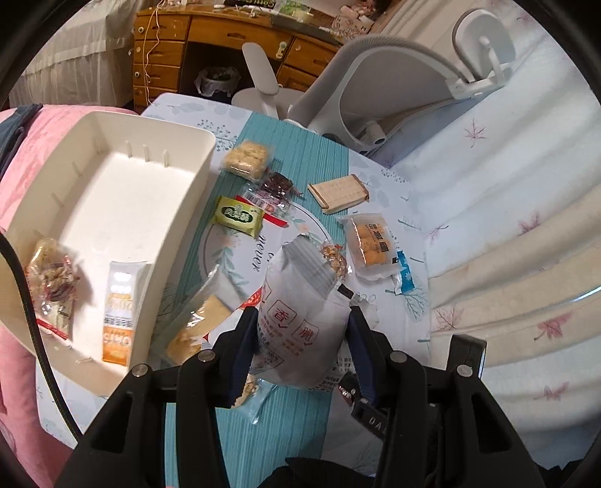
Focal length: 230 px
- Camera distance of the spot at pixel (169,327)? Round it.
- 23 cm
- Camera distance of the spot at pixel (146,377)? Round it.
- 6 cm
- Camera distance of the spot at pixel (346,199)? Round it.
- 40 cm
